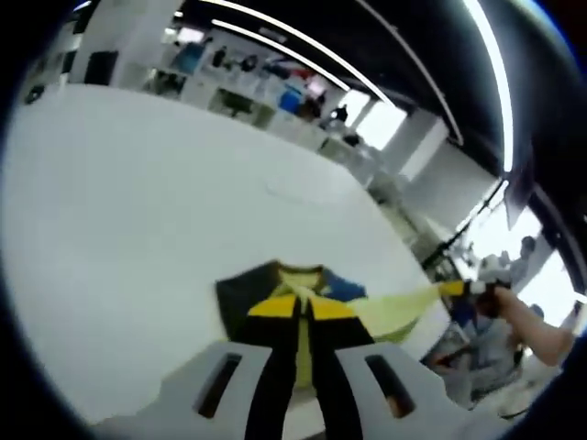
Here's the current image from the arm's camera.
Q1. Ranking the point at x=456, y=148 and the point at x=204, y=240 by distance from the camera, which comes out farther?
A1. point at x=456, y=148

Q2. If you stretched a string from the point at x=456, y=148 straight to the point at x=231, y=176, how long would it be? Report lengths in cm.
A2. 576.0

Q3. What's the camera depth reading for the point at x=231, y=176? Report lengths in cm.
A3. 51.5

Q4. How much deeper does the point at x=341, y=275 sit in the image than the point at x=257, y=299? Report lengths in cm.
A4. 17.3

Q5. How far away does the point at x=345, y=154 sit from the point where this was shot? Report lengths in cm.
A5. 246.5

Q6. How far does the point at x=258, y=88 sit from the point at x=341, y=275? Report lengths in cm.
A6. 237.3

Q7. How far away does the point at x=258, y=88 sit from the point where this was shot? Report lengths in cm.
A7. 199.4

